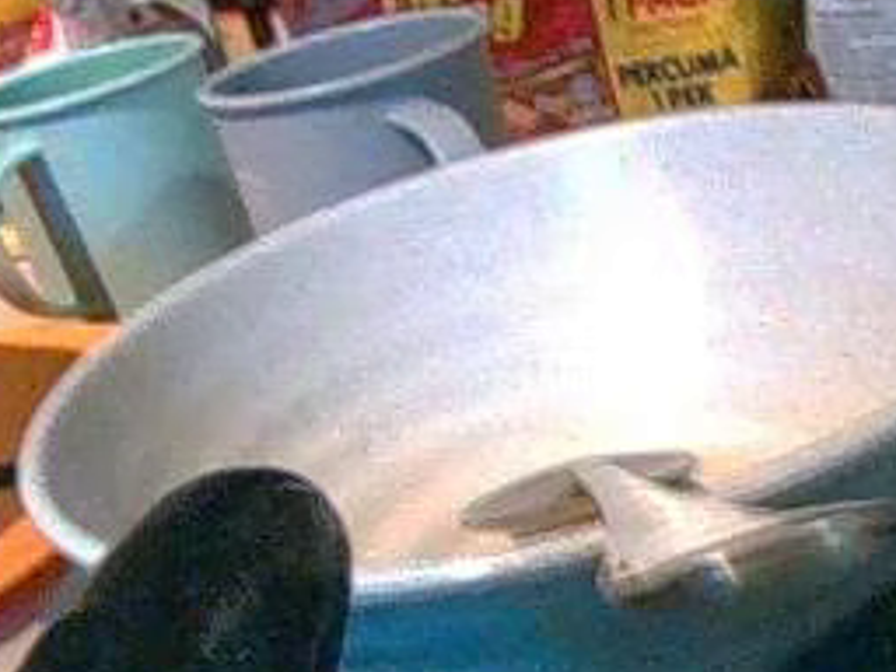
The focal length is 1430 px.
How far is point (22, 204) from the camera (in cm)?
42.4
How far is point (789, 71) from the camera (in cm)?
45.3
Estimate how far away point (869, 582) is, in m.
0.17
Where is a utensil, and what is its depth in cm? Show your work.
Position in the image: (362, 106)
Opposite edges: (229, 155), (488, 57)
Span in pixels = sqrt((488 - 229)^2 + (155 - 57)^2) = 277 px
Real span ≈ 7.1 cm
Depth = focal length * real span / span in pixels = 1430 * 7.1 / 277 = 36.7 cm
